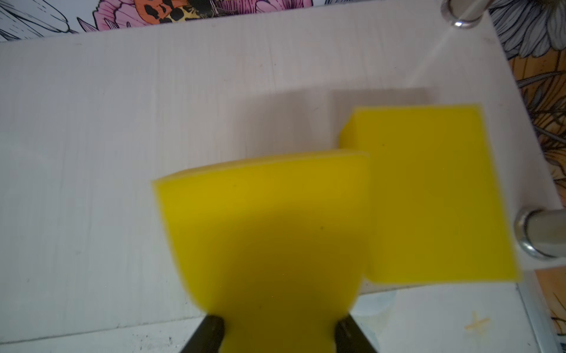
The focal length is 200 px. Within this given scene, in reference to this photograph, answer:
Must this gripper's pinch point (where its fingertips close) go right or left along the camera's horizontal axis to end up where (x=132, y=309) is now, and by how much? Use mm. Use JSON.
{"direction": "left", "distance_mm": 91}

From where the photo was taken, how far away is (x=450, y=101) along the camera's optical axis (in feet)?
0.490

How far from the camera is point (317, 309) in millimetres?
72

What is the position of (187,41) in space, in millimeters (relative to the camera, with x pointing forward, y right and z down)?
(160, -74, -108)

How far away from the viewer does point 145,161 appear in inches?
5.61

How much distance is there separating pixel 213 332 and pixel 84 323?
116mm

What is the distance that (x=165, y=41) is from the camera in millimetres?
161

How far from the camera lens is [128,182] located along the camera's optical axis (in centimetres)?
13.9

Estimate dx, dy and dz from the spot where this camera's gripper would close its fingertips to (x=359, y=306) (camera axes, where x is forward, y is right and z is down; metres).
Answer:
(0.087, 0.074, 0.054)

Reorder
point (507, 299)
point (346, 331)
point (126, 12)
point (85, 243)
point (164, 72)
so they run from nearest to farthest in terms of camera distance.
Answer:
point (346, 331), point (85, 243), point (164, 72), point (507, 299), point (126, 12)

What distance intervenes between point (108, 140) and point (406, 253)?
0.203 metres

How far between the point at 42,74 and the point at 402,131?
0.265 m

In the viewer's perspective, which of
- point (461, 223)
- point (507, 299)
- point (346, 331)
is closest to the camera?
point (346, 331)

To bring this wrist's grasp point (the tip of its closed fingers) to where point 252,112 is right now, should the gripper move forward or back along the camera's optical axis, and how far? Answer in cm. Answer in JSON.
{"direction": "forward", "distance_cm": 5.4}

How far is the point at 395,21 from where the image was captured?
0.163 m

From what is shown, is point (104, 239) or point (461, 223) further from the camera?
point (104, 239)

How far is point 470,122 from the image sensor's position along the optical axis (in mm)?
113

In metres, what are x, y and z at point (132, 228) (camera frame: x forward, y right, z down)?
(0.133, -0.097, 0.028)

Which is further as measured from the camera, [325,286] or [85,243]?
[85,243]

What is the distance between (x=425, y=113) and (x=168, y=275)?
0.180 meters

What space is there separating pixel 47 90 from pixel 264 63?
16.9cm

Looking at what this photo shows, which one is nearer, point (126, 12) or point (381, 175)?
point (381, 175)

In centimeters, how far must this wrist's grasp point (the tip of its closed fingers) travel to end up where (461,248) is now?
9.4

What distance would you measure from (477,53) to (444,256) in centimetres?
16.1

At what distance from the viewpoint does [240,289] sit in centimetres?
7.2

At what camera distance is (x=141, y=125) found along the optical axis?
5.81 inches

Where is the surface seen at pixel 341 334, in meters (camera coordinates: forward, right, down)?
(0.066, 0.021, 0.047)
